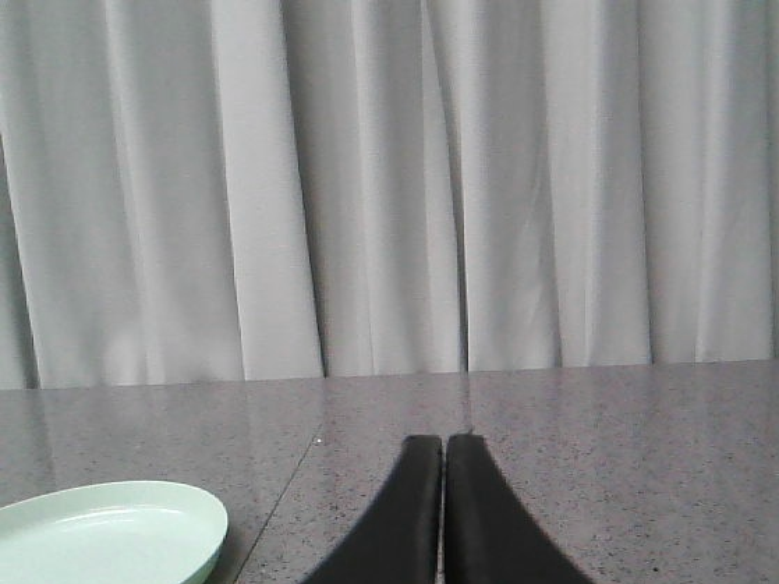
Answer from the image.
| left-right and up-down from the gripper axis to the plate @ (91,565) | left by 21.4 centimetres, then down by 22.9 centimetres |
| the plate @ (91,565) distance along gripper axis | 24.4 centimetres |
